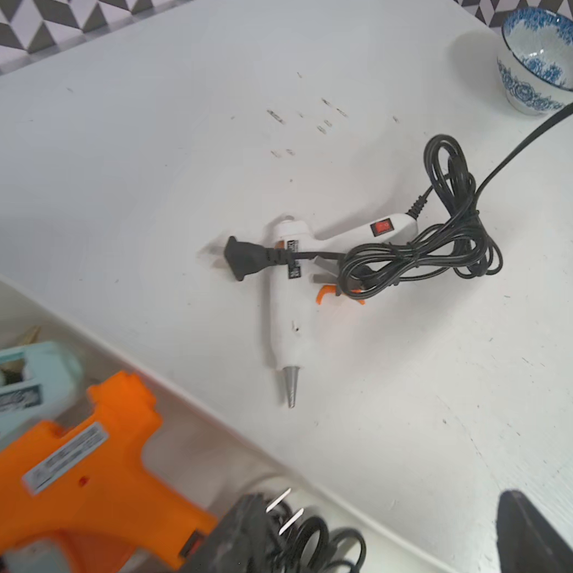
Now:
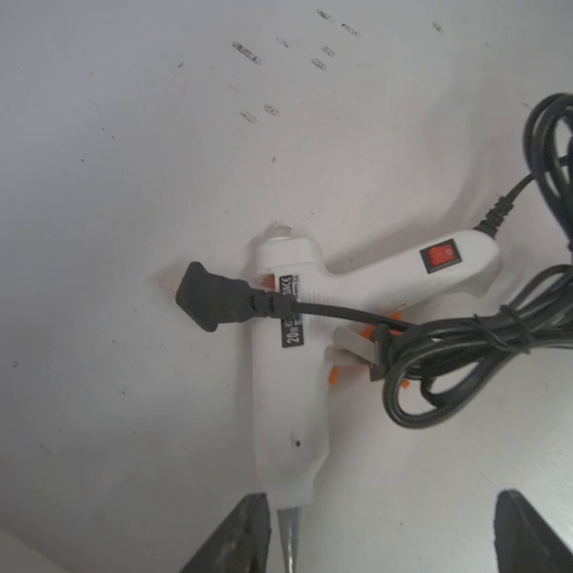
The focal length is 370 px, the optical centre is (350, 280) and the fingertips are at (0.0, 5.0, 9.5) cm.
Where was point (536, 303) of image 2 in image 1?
[425, 241]
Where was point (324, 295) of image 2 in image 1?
[315, 251]
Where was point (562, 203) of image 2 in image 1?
[445, 196]
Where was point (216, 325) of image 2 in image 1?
[245, 276]
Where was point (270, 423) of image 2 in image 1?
[280, 319]
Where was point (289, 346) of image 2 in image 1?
[292, 278]
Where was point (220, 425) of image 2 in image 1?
[245, 335]
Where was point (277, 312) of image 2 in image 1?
[283, 258]
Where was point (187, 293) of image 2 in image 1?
[228, 252]
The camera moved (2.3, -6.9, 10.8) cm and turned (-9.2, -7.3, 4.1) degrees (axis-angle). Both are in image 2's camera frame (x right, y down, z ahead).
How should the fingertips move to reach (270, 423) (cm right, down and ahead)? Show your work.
Same point in image 1: (280, 319)
Lens distortion: small
Corrected for the turn = (280, 319) rotated by (9.2, 7.3, -4.1) degrees = (329, 262)
Disparity in y = 262 − 423 = -161 px
Pixels from centre = 262 − 280 = -18 px
Depth = (focal length × move down − pixels from centre × move ahead) / disparity = (370 × (-6.9) − (-18) × 10.8) / (-161) = (-2553 − (-194.4)) / (-161) = -2358.6 / (-161) = 14.6 cm
Right of the camera ≈ -3.2 cm
Down from the camera ≈ 5.3 cm
From the fingertips = (right, down, depth) − fingertips = (-3.2, 5.3, 14.6) − (0.0, 5.0, 9.5) = (-3.2, 0.3, 5.1) cm
Between the fingers? no
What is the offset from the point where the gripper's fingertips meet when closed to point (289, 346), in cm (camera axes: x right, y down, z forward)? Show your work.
Same point in image 1: (292, 278)
Lens distortion: small
Corrected for the turn = (292, 278) rotated by (9.2, 7.3, -4.1) degrees = (337, 221)
Disparity in y = 221 − 346 = -125 px
Pixels from centre = 221 − 280 = -59 px
Depth = (focal length × move down − pixels from centre × move ahead) / disparity = (370 × (-6.9) − (-59) × 10.8) / (-125) = (-2553 − (-637.2)) / (-125) = -1915.8 / (-125) = 15.3 cm
Right of the camera = (x − centre x) × depth / focal length = (289 − 350) × 15.3 / 370 = -2.5 cm
Down from the camera = (y − centre y) × depth / focal length = (346 − 280) × 15.3 / 370 = 2.7 cm
From the fingertips = (right, down, depth) − fingertips = (-2.5, 2.7, 15.3) − (0.0, 5.0, 9.5) = (-2.5, -2.3, 5.8) cm
Between the fingers? no
